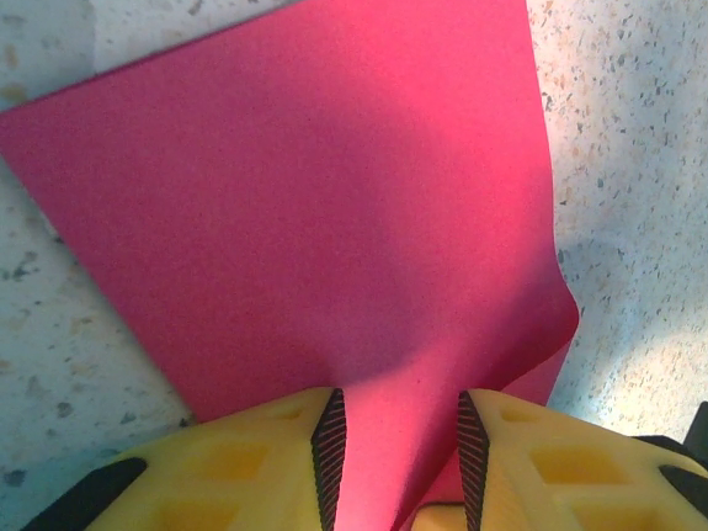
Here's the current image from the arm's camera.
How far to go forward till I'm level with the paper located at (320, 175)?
0.007 meters
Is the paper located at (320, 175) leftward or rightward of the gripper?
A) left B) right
A) left
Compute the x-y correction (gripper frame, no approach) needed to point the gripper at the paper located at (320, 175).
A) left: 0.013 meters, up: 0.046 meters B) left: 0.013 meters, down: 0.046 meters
A) left: 0.013 meters, up: 0.046 meters
